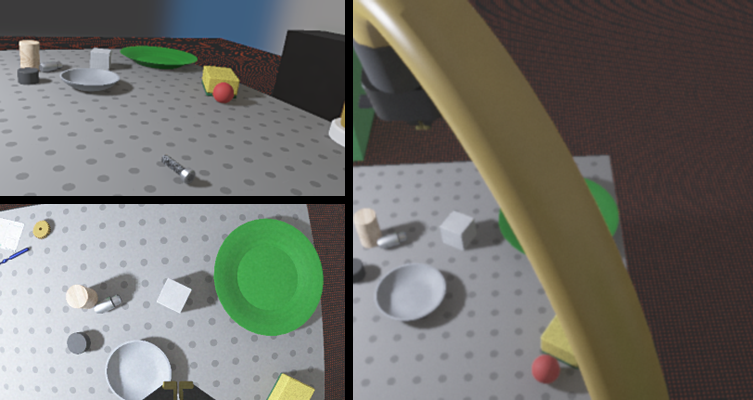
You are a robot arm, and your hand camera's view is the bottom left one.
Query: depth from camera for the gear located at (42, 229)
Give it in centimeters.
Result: about 43.3 cm
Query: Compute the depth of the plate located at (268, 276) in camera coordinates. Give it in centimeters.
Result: about 43.7 cm
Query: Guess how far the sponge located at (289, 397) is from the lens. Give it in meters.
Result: about 0.396 m
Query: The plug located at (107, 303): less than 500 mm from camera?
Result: yes
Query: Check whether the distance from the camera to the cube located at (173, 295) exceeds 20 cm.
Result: yes
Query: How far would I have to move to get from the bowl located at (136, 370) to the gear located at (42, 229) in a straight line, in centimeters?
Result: about 28.6 cm
